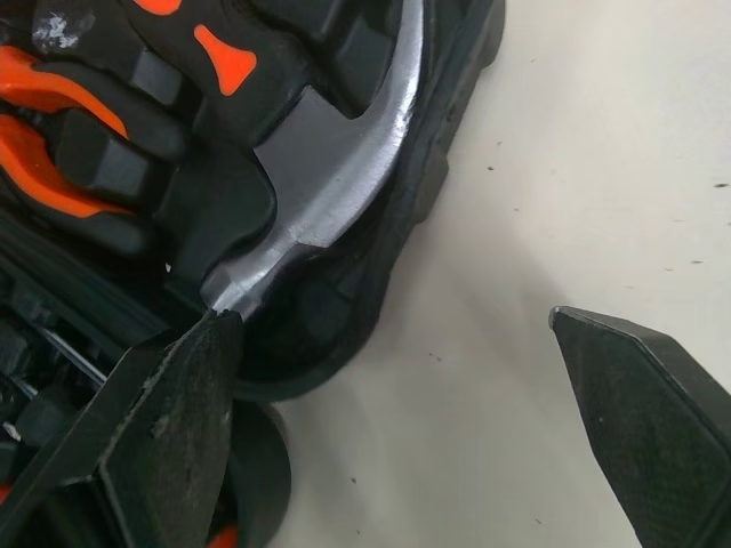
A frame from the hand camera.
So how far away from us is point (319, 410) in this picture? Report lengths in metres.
Looks like 0.136 m.

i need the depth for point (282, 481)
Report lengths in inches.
5.2 in.

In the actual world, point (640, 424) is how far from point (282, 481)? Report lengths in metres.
Just about 0.100 m.

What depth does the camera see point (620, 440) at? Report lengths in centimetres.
7.5 cm, roughly.

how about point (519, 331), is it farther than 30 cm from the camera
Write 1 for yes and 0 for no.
0

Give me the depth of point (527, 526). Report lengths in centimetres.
That's 11.0 cm.

